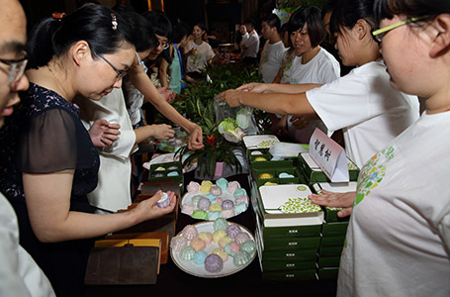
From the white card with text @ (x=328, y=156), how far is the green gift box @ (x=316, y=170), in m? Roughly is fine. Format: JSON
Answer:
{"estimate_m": 0.06}
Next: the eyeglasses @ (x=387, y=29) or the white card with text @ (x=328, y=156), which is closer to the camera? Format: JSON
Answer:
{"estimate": "eyeglasses"}
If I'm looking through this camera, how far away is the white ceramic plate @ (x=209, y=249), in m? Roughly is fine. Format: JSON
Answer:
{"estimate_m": 1.06}
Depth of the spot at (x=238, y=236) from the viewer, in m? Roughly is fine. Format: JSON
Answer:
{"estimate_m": 1.08}
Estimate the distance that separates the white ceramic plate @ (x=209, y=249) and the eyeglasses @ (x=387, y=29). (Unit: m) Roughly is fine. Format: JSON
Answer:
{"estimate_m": 0.78}
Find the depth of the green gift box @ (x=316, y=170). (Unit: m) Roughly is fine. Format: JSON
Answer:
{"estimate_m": 1.05}
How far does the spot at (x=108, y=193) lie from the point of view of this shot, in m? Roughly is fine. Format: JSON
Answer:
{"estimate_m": 1.36}
